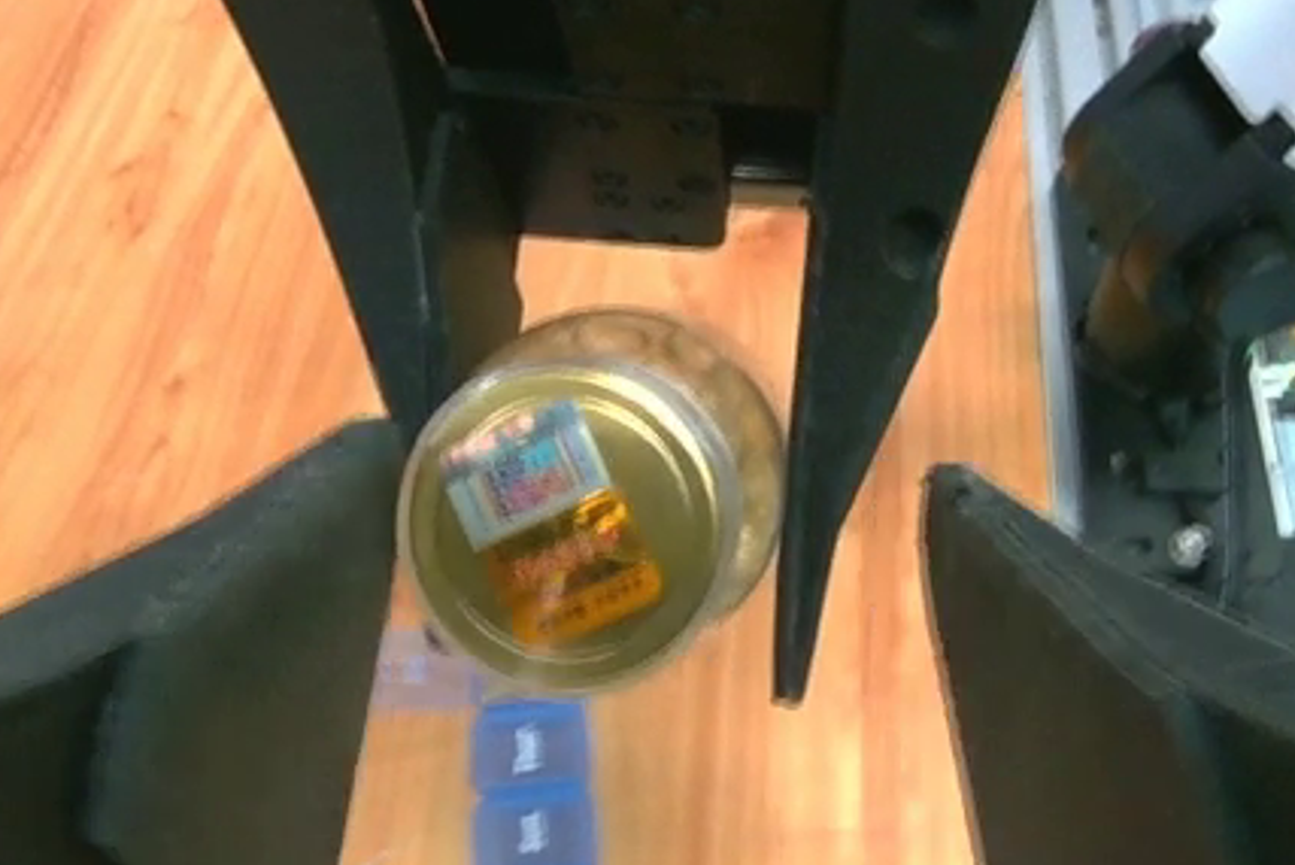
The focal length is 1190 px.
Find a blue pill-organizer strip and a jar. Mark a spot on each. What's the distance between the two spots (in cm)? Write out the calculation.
Blue pill-organizer strip: pixel (535, 839), depth ≈ 37.7 cm
Jar: pixel (589, 499), depth ≈ 13.4 cm
Gap in the image plane ≈ 14.7 cm
Depth gap = 37.7 - 13.4 = 24.3 cm
Total distance = sqrt(gap in the image plane^2 + depth gap^2) = sqrt(14.7^2 + 24.3^2) = 28.4 cm
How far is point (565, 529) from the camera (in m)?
0.13
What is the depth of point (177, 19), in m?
0.65
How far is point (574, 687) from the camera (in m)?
0.14
